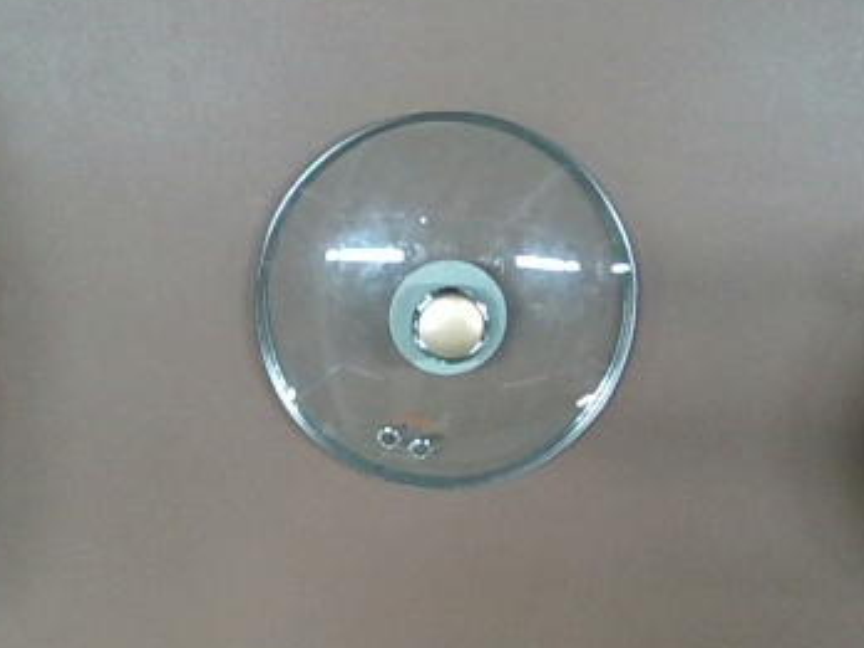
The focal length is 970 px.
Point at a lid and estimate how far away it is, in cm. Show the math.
Position in the image: (448, 296)
Edge pixels: (256, 299), (634, 299)
Size in the image = 634 − 256 = 378 px
Physical size ≈ 24.0 cm
Distance from the camera = focal length × physical size ÷ size in the image = 970 × 24.0 ÷ 378 = 61.6 cm
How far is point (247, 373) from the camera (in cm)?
62.0
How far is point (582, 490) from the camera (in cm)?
64.4
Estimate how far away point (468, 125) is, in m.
0.590
